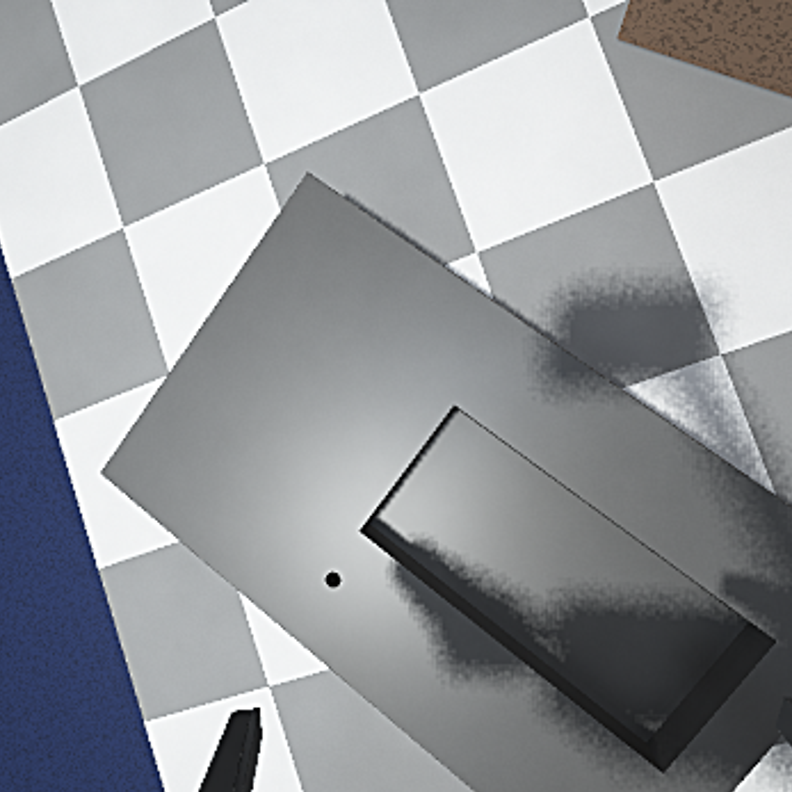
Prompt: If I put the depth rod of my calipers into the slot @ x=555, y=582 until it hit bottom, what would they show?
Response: Approx. 0.017 m

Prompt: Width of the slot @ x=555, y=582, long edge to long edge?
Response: Approx. 0.047 m

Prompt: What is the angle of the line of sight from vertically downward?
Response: Approx. 10 deg

